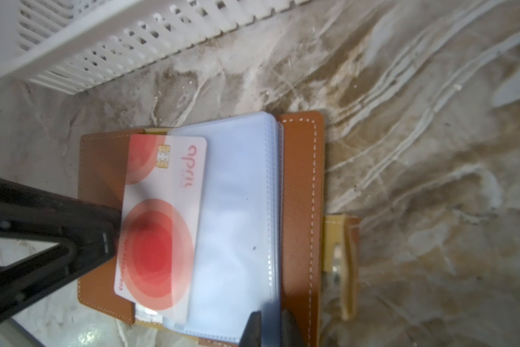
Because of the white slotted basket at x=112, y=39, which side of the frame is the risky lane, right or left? Left.
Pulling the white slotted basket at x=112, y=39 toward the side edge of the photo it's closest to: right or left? Left.
